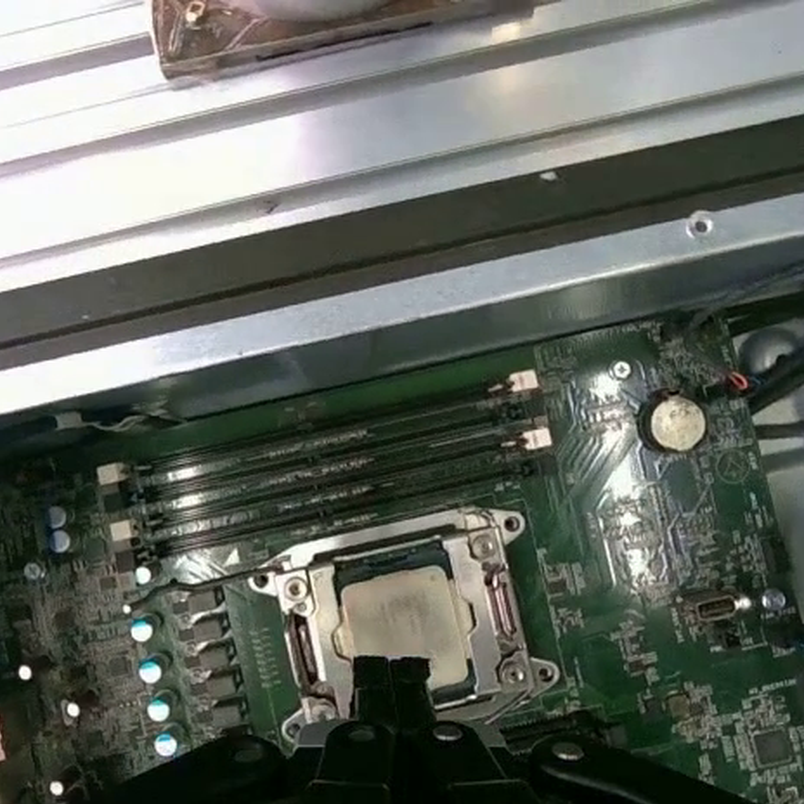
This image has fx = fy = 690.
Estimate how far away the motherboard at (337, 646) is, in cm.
24.7
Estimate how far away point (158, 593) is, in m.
0.251
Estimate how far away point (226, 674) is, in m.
0.247
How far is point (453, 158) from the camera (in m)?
0.285
